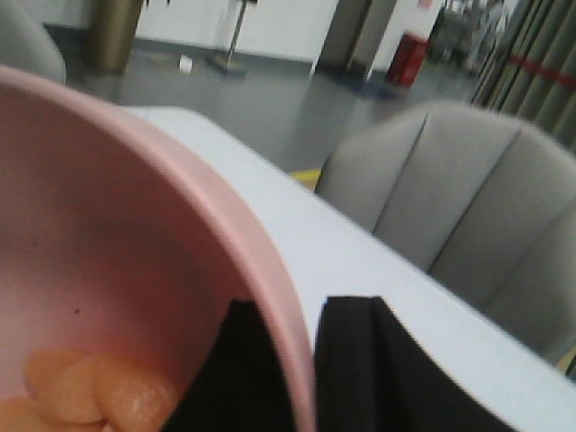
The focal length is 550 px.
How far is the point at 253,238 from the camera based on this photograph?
97mm

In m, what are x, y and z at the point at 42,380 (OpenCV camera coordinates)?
(-0.068, 0.045, 0.156)

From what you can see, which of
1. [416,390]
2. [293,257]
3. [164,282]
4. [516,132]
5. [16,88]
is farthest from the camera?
[516,132]

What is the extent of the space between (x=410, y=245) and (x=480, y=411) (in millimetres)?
955

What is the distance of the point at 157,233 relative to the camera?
142 mm

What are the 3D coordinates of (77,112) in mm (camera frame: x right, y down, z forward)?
(-35, -17, 90)

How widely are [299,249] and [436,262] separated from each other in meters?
0.44

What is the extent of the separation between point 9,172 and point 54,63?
0.87 metres

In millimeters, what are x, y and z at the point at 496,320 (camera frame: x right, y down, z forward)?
(337, 168, 891)

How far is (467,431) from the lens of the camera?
0.07 m

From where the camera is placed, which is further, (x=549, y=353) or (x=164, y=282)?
(x=549, y=353)

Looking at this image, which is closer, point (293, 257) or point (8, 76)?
point (8, 76)

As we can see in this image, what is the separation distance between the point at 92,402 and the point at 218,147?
2.292 feet

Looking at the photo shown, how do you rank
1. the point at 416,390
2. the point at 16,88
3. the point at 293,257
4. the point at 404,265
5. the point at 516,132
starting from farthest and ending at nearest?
the point at 516,132 → the point at 404,265 → the point at 293,257 → the point at 16,88 → the point at 416,390

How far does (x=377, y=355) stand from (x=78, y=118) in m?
0.08

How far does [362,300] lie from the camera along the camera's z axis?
0.371ft

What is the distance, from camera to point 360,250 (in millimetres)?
708

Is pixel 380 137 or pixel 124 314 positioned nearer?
pixel 124 314

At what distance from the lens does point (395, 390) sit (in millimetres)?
82

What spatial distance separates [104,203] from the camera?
0.464 ft

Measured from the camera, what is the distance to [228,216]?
0.09m

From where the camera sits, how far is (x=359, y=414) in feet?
0.27

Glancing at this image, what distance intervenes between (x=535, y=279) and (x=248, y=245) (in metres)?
0.86
